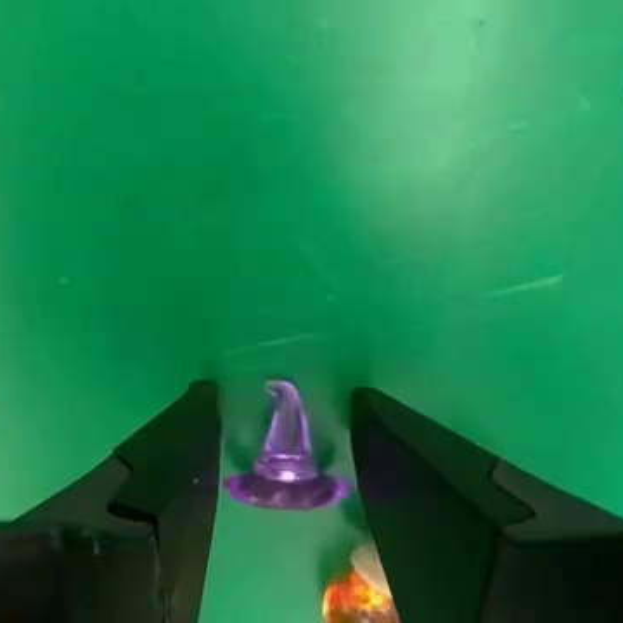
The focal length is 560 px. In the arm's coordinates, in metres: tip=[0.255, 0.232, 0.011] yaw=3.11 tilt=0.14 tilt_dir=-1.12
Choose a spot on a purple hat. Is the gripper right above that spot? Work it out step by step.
Purple hat: at (282, 454)
Where the gripper would land: (286, 408)
Gap right in the picture ≈ -0.001 m
Gap up in the picture ≈ -0.007 m
Picture right, in the arm's axes = (cos(yaw), sin(yaw)) = (cos(3.11), sin(3.11)) = (-1.000, 0.032)
Picture up, in the arm's axes = (-sin(yaw), cos(yaw)) = (-0.032, -1.000)
Move = gap right · picture right + gap up · picture up = -0.001 · (-1.000, 0.032) + (-0.007) · (-0.032, -1.000) = (0.001, 0.007) m
New position = tip + move = (0.255, 0.232) + (0.001, 0.007) = (0.256, 0.239) m
Distance to move = √(0.001² + 0.007²) = 0.007 m
Lined up (within 0.02 m)? 0.007 < 0.02, so yes
